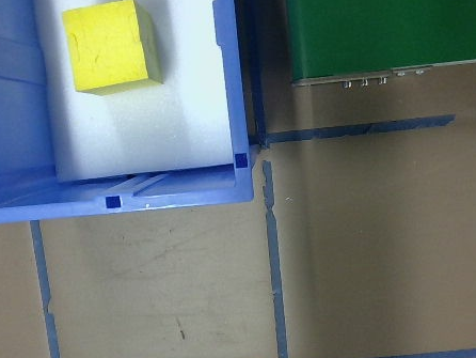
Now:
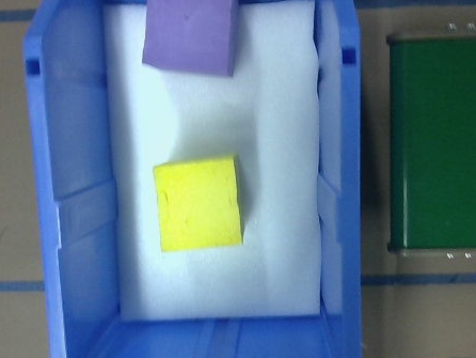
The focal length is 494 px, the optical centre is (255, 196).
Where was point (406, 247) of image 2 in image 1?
[305, 77]
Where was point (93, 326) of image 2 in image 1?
[21, 166]
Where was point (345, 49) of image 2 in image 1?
out of view
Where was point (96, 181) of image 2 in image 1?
[19, 39]
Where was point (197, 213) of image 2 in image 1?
[105, 50]
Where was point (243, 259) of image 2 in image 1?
[165, 115]
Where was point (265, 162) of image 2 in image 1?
[177, 21]
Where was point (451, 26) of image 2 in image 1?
out of view
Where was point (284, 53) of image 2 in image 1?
out of view
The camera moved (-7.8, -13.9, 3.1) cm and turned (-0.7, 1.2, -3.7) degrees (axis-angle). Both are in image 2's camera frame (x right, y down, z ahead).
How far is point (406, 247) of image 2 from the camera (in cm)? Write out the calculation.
Match in image 1: (305, 77)
Lens distortion: small
Corrected for the turn = (305, 77) rotated by (0.7, -1.2, 3.7) degrees = (302, 74)
Disparity in y = 74 - 247 = -173 px
Pixels from centre = 74 - 196 = -122 px
Depth = (focal length × move down - pixels from centre × move ahead) / disparity = (494 × (-13.9) - (-122) × 3.1) / (-173) = (-6866.6 - (-378.2)) / (-173) = -6488.4 / (-173) = 37.5 cm
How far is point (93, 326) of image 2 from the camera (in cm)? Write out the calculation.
Match in image 1: (21, 166)
Lens distortion: small
Corrected for the turn = (21, 166) rotated by (0.7, -1.2, 3.7) degrees = (11, 144)
Disparity in y = 144 - 326 = -182 px
Pixels from centre = 144 - 196 = -52 px
Depth = (focal length × move down - pixels from centre × move ahead) / disparity = (494 × (-13.9) - (-52) × 3.1) / (-182) = (-6866.6 - (-161.2)) / (-182) = -6705.4 / (-182) = 36.8 cm
